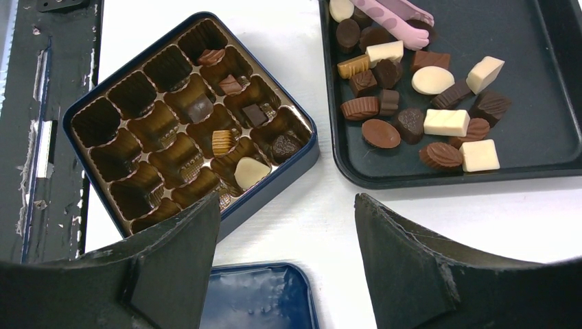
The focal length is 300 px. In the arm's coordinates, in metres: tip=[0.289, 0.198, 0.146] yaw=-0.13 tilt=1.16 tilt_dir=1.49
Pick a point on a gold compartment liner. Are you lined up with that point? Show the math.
Gold compartment liner: at (170, 150)
Going straight down, the gripper lands at: (303, 221)
Gap right in the image ≈ -0.125 m
Gap up in the image ≈ 0.065 m
Image right, in the arm's axes = (cos(yaw), sin(yaw)) = (cos(-0.13), sin(-0.13)) = (0.992, -0.130)
Image up, in the arm's axes = (-sin(yaw), cos(yaw)) = (0.130, 0.992)
Move = gap right × image right + gap up × image up = -0.125 × (0.992, -0.130) + 0.065 × (0.130, 0.992) = (-0.116, 0.081) m
Target = tip + move = (0.289, 0.198) + (-0.116, 0.081) = (0.173, 0.279) m
Distance to move = √((-0.116)² + 0.081²) = 0.141 m
Lined up (within 0.02 m)? 0.141 ≥ 0.02, so no
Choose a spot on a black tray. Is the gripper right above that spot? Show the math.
Black tray: at (520, 31)
Going straight down, the gripper lands at: (303, 221)
Gap right in the image ≈ 0.228 m
Gap up in the image ≈ 0.192 m
Image right, in the arm's axes = (cos(yaw), sin(yaw)) = (cos(-0.13), sin(-0.13)) = (0.992, -0.130)
Image up, in the arm's axes = (-sin(yaw), cos(yaw)) = (0.130, 0.992)
Move = gap right × image right + gap up × image up = 0.228 × (0.992, -0.130) + 0.192 × (0.130, 0.992) = (0.251, 0.161) m
Target = tip + move = (0.289, 0.198) + (0.251, 0.161) = (0.540, 0.359) m
Distance to move = √(0.251² + 0.161²) = 0.298 m
Lined up (within 0.02 m)? 0.298 ≥ 0.02, so no
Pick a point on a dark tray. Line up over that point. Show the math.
Dark tray: at (259, 298)
Going straight down, the gripper lands at: (303, 221)
Gap right in the image ≈ -0.039 m
Gap up in the image ≈ -0.069 m
Image right, in the arm's axes = (cos(yaw), sin(yaw)) = (cos(-0.13), sin(-0.13)) = (0.992, -0.130)
Image up, in the arm's axes = (-sin(yaw), cos(yaw)) = (0.130, 0.992)
Move = gap right × image right + gap up × image up = -0.039 × (0.992, -0.130) + (-0.069) × (0.130, 0.992) = (-0.048, -0.063) m
Target = tip + move = (0.289, 0.198) + (-0.048, -0.063) = (0.241, 0.135) m
Distance to move = √((-0.048)² + (-0.063)²) = 0.079 m
Lined up before moving (within 0.02 m)? 0.079 ≥ 0.02, so no
